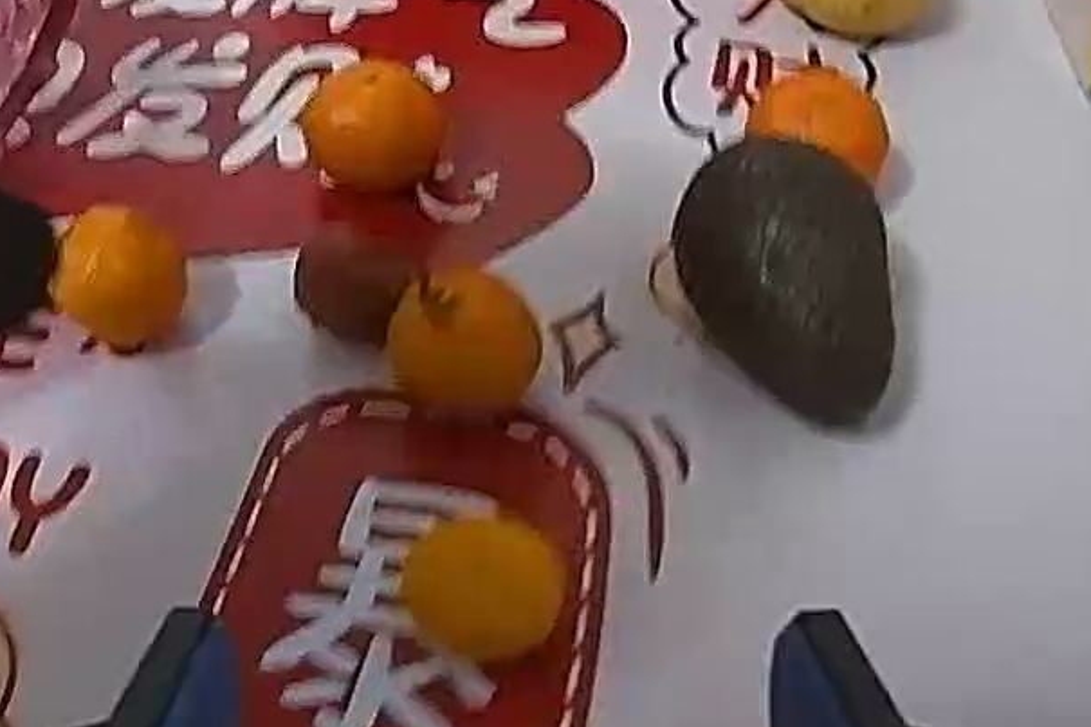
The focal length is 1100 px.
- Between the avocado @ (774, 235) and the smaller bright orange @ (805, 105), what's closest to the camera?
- The avocado
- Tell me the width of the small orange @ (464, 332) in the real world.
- 1.5 inches
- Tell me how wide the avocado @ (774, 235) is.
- 2.1 inches
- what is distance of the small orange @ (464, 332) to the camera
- 10.6 inches
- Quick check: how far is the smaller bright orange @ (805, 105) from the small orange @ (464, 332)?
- 5.0 inches
